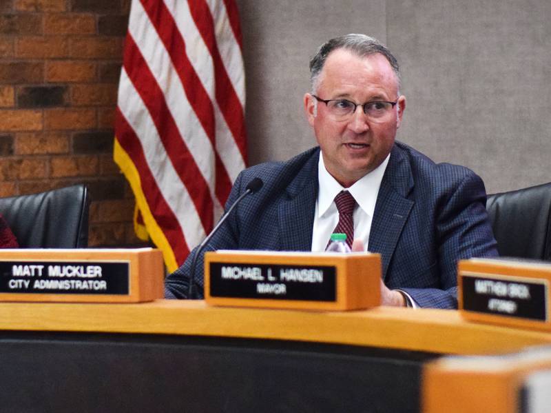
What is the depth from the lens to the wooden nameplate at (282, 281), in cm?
321.0
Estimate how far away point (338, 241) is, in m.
3.649
